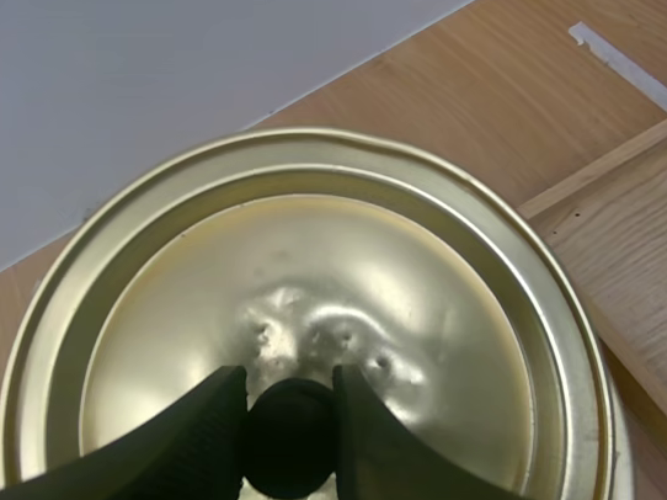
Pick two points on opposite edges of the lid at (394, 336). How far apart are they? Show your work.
Actual span ≈ 16.0 cm
Edge pixels: (39, 290), (600, 363)
Span in pixels = sqrt((600 - 39)^2 + (363 - 290)^2) = 566 px
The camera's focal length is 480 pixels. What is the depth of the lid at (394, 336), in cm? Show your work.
Distance from the camera = focal length * actual span / span in pixels = 480 * 16.0 / 566 = 13.6 cm
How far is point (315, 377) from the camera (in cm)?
14.0
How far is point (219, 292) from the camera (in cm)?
14.6
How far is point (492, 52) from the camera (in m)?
0.30
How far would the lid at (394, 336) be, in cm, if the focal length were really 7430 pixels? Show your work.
Distance from the camera = focal length * actual span / span in pixels = 7430 * 16.0 / 566 = 210.0 cm
